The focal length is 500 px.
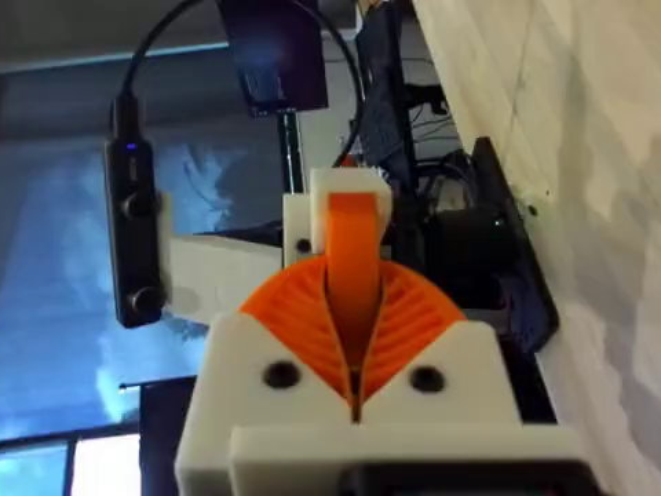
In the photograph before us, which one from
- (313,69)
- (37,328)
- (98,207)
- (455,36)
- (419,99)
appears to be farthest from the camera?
(98,207)

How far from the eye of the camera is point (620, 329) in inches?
11.88

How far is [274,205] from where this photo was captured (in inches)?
116.63

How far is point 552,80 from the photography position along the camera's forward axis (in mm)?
344

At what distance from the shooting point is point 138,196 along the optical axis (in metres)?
0.323

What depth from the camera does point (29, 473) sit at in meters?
2.472

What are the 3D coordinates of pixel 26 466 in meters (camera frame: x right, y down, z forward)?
(-1.471, 1.059, 2.486)

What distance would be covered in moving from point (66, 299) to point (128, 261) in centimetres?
278.0

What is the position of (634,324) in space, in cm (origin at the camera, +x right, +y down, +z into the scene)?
(17.5, 4.4, 28.6)

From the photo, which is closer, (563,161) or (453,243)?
(563,161)

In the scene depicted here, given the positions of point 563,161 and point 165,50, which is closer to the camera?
point 563,161

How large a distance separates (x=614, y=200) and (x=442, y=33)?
38.0 centimetres

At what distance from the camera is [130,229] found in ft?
1.066

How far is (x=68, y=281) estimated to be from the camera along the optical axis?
9.209ft

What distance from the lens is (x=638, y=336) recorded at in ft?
0.935

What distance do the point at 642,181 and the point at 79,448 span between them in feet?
9.197

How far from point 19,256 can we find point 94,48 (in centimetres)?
154.7

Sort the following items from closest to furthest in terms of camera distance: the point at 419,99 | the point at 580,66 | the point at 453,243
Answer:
the point at 580,66, the point at 453,243, the point at 419,99

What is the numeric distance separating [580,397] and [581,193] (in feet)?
0.497

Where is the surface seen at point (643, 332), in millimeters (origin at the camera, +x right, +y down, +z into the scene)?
(175, 47, 278)

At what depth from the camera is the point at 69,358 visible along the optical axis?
264.5 centimetres

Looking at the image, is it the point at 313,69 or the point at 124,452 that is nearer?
the point at 313,69

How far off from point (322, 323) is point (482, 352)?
0.051 m
